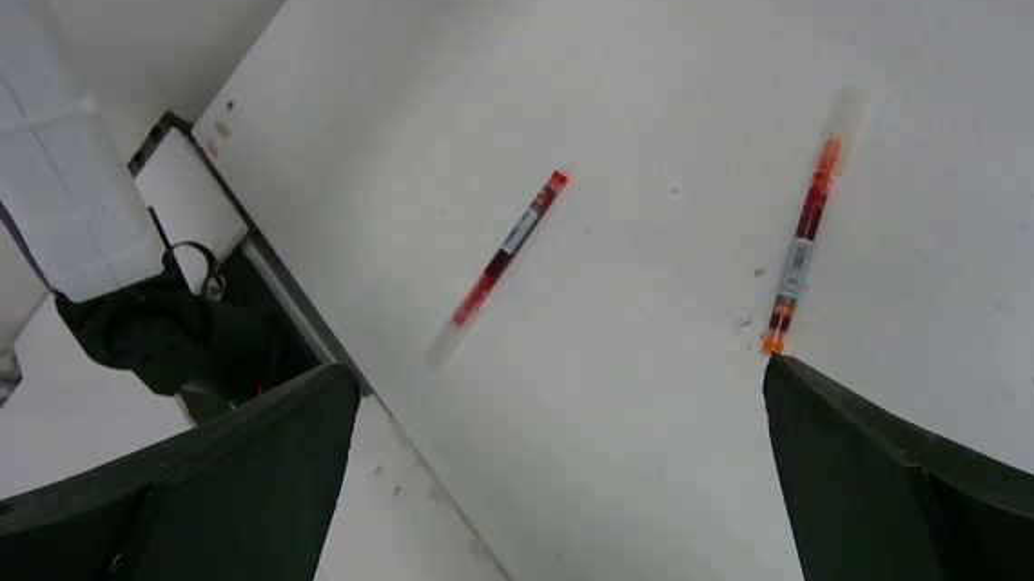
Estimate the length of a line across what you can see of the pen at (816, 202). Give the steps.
Actual span: about 14.5 cm
Endpoints: (767, 352), (854, 88)
Apparent span = sqrt((854 - 767)^2 + (352 - 88)^2) = 278 px
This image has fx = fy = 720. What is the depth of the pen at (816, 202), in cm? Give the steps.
Distance = focal length * actual span / apparent span = 720 * 14.5 / 278 = 37.6 cm
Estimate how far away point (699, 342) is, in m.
0.366
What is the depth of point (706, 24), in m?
0.423
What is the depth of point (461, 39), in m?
0.521
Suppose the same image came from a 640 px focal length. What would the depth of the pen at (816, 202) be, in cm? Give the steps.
Distance = focal length * actual span / apparent span = 640 * 14.5 / 278 = 33.4 cm
